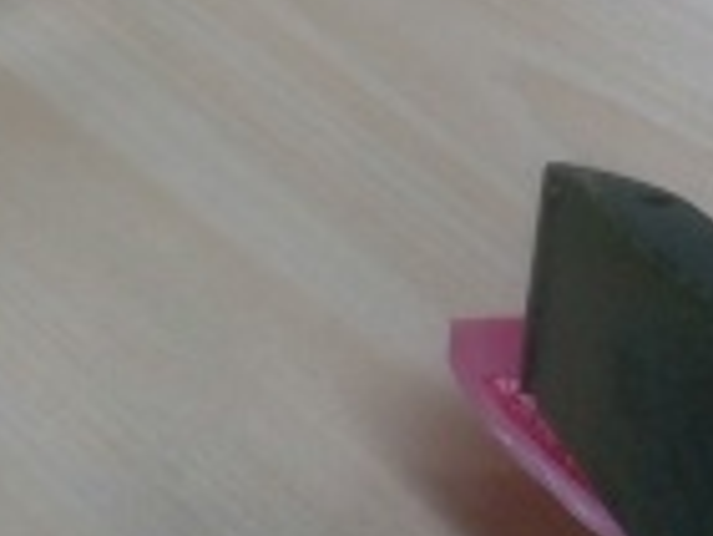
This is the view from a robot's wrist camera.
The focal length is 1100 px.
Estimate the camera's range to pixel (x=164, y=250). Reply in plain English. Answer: Somewhere near 0.182 m.
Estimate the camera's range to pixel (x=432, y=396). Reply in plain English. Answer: Somewhere near 0.175 m.
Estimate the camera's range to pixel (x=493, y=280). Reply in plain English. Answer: Somewhere near 0.188 m.
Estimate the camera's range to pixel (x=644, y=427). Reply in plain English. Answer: Somewhere near 0.092 m.
